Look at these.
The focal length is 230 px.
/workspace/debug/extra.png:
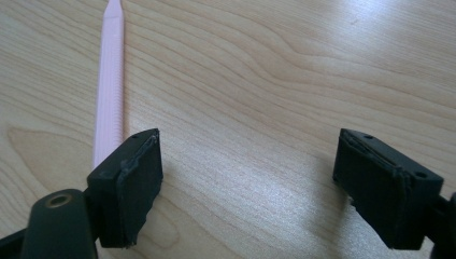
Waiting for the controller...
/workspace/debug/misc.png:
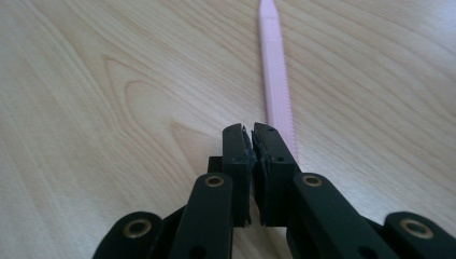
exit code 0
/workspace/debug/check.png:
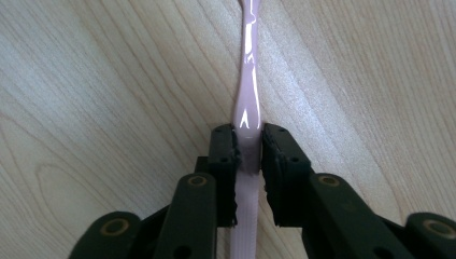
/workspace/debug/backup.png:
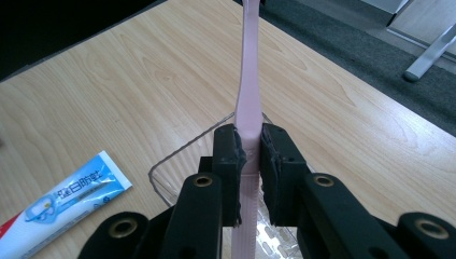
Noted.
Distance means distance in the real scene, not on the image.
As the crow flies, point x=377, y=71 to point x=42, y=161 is 131.7 centimetres.
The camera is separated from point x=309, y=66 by 34.4 centimetres.
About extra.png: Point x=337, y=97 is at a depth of 12.5 centimetres.
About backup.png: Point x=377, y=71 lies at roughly 112.9 centimetres from the camera.
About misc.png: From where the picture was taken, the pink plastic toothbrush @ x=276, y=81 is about 13.1 centimetres away.
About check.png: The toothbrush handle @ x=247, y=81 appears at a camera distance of 10.4 centimetres.
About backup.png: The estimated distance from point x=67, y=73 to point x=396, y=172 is 46.4 centimetres.
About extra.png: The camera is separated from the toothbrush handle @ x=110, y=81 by 13.0 centimetres.
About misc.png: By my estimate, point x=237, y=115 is 12.6 centimetres from the camera.
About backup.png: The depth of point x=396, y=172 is 26.0 centimetres.
